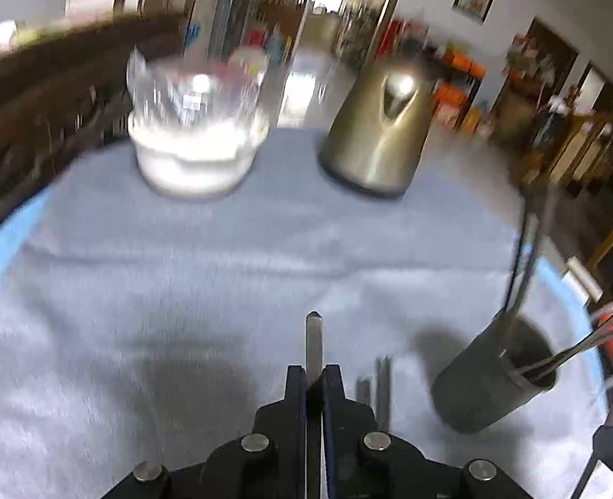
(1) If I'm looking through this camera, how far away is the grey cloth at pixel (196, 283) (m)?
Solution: 0.32
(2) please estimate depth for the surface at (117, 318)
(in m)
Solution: 0.27
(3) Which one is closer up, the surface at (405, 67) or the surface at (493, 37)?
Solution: surface at (405, 67)
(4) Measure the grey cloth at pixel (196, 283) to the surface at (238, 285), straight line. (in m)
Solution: 0.04
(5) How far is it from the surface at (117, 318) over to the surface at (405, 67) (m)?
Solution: 0.47
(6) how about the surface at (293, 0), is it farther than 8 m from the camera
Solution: no
